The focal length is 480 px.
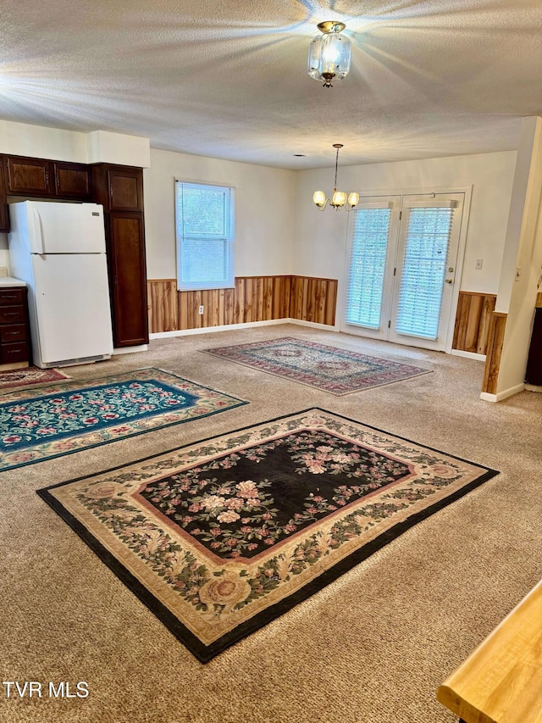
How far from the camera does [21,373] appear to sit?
4824mm

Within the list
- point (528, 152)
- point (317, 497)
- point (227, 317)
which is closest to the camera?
point (317, 497)

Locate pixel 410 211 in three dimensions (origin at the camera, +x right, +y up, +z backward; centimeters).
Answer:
(190, 204, -654)

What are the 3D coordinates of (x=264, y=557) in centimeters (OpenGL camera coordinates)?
(-3, -87, -214)

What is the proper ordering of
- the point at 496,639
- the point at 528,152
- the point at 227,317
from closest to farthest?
the point at 496,639 < the point at 528,152 < the point at 227,317

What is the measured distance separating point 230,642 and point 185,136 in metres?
5.02

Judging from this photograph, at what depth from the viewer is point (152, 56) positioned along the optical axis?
287cm

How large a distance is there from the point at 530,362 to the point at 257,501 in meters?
3.54

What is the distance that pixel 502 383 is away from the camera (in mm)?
4496

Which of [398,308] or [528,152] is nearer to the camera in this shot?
[528,152]

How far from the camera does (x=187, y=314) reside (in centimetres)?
701

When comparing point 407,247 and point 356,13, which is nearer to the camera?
point 356,13

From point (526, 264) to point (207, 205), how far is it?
4.36 metres

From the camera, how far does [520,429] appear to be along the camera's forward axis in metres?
3.79

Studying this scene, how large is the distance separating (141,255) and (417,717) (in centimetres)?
527

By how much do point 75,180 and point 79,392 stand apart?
2.51m

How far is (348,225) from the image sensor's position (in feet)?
24.0

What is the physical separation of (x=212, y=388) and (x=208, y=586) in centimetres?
267

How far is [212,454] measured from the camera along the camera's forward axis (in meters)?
3.13

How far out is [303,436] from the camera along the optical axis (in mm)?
3467

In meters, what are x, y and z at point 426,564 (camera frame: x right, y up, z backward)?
(0.69, -0.90, -2.13)

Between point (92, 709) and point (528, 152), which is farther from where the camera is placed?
point (528, 152)

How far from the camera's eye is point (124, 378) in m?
4.79
